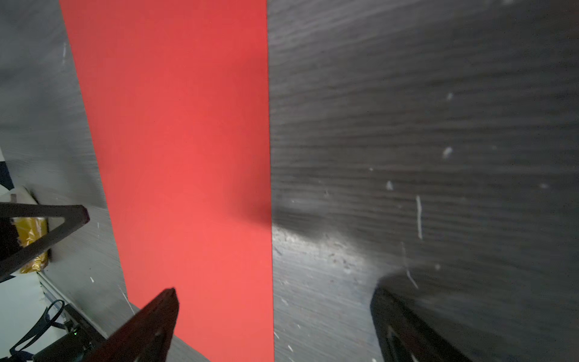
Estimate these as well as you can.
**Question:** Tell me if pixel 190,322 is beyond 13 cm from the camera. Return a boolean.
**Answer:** True

